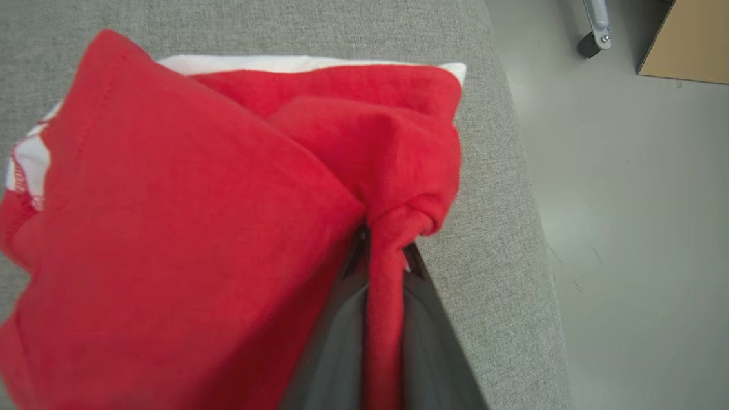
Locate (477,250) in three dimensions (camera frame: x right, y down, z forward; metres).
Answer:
(0.067, 0.027, 0.186)

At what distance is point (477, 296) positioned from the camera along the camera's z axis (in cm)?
17.9

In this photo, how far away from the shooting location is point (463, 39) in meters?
0.205

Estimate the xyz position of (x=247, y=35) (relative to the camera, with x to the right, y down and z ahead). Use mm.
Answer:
(-64, -93, 174)

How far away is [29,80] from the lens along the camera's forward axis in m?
0.137

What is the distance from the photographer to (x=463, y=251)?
18.4 centimetres

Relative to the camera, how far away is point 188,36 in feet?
0.549

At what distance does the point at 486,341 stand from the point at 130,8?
0.259 m

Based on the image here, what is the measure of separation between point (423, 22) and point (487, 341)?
0.195 metres

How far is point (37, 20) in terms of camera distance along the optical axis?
14.2 cm

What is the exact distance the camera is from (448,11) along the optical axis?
8.12 inches

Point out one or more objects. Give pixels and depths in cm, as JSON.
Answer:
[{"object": "desk", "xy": [492, 187], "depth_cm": 19.4}]

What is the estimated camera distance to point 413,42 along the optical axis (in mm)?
196

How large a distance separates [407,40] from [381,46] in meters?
0.018

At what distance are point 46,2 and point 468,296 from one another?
26.0 cm
